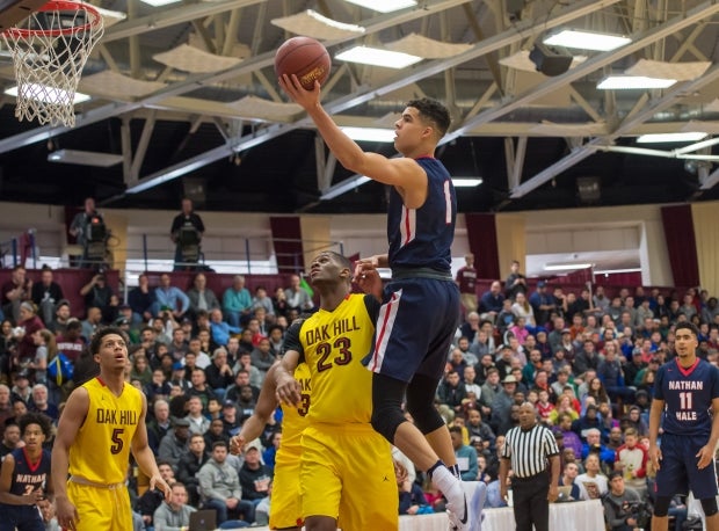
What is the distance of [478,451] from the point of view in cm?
1775

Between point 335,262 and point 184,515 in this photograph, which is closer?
point 335,262

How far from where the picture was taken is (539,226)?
34.3 meters

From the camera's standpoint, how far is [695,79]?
23.4 metres

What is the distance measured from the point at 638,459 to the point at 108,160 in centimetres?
1380

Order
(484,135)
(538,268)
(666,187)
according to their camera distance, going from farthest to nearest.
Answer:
(538,268) → (666,187) → (484,135)

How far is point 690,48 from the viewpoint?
2378 cm

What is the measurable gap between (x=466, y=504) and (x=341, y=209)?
87.1 feet

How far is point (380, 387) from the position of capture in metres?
6.29

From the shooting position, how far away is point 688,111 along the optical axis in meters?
27.5

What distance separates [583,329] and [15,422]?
14.9 metres

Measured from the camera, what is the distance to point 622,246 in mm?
34719

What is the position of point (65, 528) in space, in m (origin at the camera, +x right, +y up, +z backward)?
(-1.91, -1.70, -7.55)

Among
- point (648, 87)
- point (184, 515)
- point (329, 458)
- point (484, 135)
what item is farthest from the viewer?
point (484, 135)

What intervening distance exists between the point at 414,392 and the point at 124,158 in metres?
21.8

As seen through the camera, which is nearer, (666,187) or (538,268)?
(666,187)

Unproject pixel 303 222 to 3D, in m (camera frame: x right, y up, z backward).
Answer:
(-1.54, 1.19, -31.78)

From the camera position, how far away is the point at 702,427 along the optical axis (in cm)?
1040

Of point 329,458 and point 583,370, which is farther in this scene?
point 583,370

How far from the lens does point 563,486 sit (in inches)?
655

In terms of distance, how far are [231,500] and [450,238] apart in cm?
891

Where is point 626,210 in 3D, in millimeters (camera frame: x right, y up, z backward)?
(7853, 1618, -34188)

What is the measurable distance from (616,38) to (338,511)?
577 inches
